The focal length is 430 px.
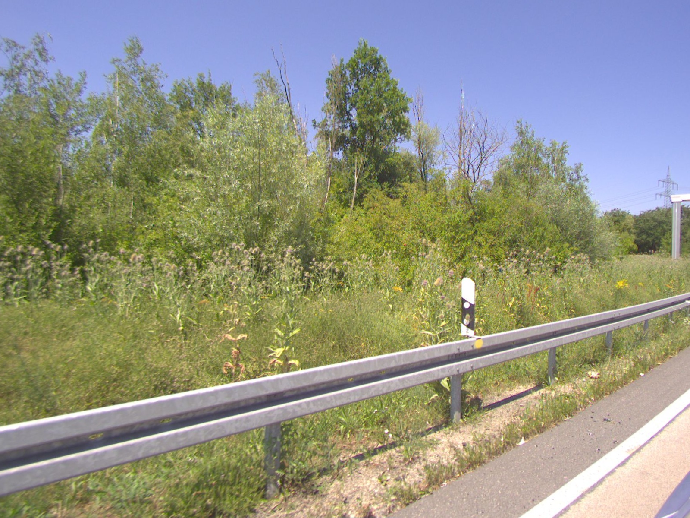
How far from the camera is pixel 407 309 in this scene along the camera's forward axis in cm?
628

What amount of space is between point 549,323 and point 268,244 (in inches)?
259

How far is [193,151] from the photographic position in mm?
11323

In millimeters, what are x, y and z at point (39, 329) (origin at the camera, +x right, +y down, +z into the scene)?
(-3149, 694, 4579)

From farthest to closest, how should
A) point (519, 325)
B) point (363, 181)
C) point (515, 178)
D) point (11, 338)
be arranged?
1. point (515, 178)
2. point (363, 181)
3. point (519, 325)
4. point (11, 338)

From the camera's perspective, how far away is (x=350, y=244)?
1463 centimetres

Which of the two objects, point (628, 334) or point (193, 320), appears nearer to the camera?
point (193, 320)

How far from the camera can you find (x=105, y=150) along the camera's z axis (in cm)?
1654

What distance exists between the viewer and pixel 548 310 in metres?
9.08

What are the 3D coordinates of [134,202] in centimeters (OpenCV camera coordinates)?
(-726, -188, 1511)

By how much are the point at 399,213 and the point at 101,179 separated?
11.5 metres

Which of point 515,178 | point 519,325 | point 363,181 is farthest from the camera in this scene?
point 515,178

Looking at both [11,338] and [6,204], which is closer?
[11,338]

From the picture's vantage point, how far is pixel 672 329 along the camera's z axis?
25.6ft

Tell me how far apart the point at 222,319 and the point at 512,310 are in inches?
195

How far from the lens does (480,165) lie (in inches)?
875

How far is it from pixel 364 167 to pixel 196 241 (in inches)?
517

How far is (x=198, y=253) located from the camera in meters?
10.8

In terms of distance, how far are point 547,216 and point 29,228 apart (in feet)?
76.0

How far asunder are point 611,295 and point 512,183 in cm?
2186

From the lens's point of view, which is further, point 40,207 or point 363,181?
point 363,181

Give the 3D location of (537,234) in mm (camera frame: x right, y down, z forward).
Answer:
(11114, -1349, 24237)

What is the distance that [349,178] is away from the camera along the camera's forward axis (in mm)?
21375
